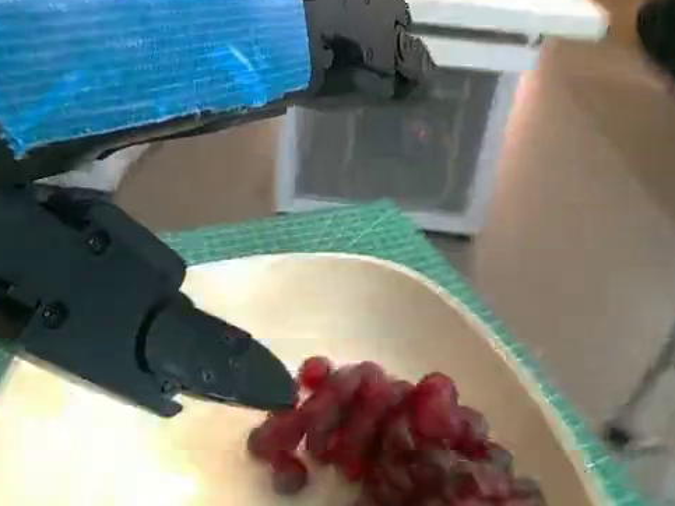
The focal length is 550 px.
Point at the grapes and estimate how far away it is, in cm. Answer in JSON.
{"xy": [393, 443], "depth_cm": 24.6}
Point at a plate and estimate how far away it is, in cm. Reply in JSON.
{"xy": [80, 454], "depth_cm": 24.7}
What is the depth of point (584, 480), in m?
0.22
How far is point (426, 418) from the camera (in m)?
0.24
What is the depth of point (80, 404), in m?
0.26
